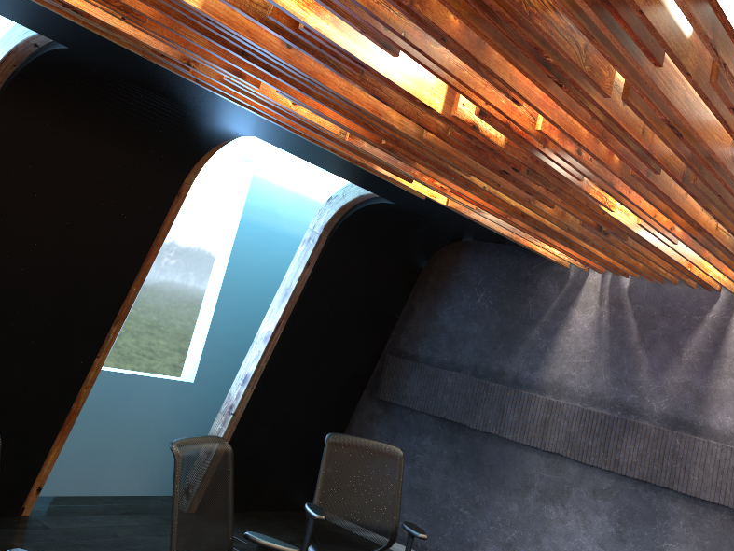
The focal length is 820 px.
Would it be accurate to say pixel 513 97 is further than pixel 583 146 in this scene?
No

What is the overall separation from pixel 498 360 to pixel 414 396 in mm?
989

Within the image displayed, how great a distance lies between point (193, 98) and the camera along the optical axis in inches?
200

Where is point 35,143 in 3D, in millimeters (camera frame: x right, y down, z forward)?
(-2130, -848, 5248)

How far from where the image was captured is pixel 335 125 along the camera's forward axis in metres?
4.54

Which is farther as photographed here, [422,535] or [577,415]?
[577,415]

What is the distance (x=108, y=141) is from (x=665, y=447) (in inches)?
196

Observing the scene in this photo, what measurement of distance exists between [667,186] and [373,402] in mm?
5246

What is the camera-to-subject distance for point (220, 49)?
11.7ft

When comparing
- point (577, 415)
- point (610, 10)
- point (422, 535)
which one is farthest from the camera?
point (577, 415)

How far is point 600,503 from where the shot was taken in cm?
719

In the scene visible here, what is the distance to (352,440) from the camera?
18.6ft

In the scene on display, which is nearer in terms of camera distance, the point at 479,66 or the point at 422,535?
the point at 479,66

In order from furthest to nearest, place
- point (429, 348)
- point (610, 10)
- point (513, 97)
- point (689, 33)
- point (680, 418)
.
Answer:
point (429, 348)
point (680, 418)
point (513, 97)
point (689, 33)
point (610, 10)

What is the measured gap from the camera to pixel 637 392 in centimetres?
715

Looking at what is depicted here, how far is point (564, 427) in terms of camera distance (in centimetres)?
746

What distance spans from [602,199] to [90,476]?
5.14 m

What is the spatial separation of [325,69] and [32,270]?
3.02 metres

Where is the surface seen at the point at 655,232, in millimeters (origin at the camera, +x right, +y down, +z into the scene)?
(1811, -271, 5116)

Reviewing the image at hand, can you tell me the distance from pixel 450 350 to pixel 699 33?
6.31 m

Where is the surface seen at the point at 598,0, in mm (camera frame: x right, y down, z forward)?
(667, -786, 2256)

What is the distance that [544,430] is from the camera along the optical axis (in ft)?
24.9

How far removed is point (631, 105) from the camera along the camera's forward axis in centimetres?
290
